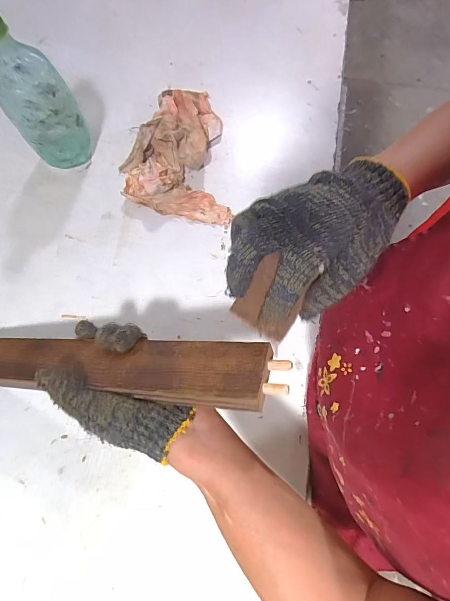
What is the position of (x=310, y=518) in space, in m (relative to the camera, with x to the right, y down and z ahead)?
(0.064, 0.164, 0.256)

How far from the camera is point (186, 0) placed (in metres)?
0.750

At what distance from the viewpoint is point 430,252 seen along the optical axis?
22.8 centimetres

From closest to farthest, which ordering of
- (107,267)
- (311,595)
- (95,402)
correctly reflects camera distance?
(311,595)
(95,402)
(107,267)

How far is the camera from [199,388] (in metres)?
0.259

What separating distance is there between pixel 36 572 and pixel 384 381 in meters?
0.438

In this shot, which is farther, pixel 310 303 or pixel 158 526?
pixel 158 526

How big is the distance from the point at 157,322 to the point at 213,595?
32.0 cm

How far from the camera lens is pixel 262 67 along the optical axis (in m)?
0.622

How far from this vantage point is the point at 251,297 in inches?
10.76

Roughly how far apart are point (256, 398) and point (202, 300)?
0.832 feet

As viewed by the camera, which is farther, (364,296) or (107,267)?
(107,267)

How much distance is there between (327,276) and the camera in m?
0.256

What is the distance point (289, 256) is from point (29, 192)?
0.487 m

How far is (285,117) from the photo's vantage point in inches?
22.68

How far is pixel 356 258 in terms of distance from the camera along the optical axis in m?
0.245

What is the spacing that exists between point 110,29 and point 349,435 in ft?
3.135

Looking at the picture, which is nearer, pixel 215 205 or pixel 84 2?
pixel 215 205

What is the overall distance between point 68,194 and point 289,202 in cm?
42.8

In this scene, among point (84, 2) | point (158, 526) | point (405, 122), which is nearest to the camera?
point (158, 526)

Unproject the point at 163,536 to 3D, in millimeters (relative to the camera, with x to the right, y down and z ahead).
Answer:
(-70, 270, 387)

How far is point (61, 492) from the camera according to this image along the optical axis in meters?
0.404

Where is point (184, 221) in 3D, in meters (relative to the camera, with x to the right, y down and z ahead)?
(-0.062, -0.120, 0.514)
